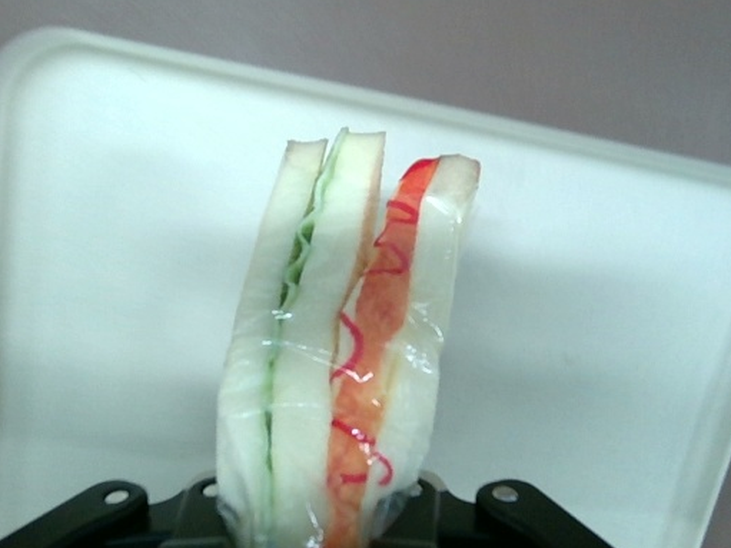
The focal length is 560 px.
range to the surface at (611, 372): 28.3 cm.
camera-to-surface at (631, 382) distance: 28.5 cm.
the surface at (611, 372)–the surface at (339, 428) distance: 22.2 cm.
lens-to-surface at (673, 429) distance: 29.2 cm.
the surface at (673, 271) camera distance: 27.5 cm.
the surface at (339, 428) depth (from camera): 10.5 cm.
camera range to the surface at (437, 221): 12.1 cm.
